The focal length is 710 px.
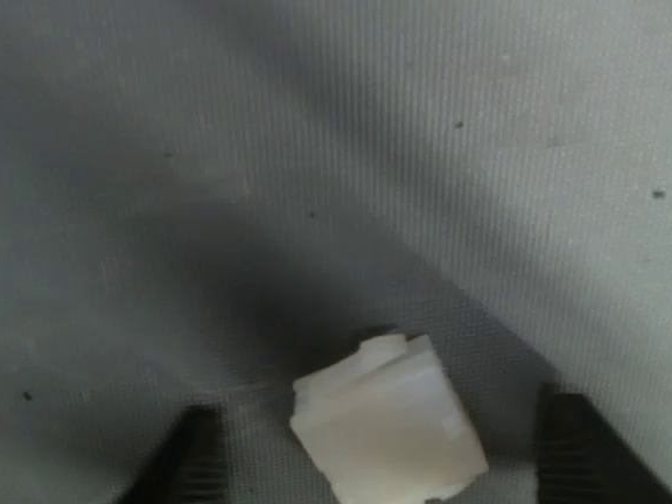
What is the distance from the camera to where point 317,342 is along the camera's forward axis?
0.11m

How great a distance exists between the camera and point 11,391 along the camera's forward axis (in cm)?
11.1

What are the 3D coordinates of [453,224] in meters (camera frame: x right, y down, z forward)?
(0.017, -0.004, 0.104)

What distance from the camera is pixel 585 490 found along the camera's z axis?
9.5 centimetres

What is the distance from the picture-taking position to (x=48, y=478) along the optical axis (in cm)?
11.8

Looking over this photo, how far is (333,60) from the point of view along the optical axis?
0.311 feet

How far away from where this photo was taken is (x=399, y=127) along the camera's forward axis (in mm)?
99

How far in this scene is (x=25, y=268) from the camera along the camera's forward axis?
0.10m

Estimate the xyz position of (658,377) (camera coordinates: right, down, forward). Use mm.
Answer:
(52, 20, 115)

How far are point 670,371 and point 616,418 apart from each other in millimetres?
12

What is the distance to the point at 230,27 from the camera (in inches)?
3.67

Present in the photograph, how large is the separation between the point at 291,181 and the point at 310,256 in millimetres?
12

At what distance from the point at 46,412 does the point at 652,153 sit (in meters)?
0.10

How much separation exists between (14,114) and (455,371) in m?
0.07

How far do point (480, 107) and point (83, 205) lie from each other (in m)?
0.06

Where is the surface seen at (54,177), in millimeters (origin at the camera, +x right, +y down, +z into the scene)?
(-38, -10, 98)

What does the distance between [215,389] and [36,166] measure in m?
0.04

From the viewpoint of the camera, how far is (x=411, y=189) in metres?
0.10

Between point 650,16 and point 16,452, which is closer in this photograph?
point 650,16
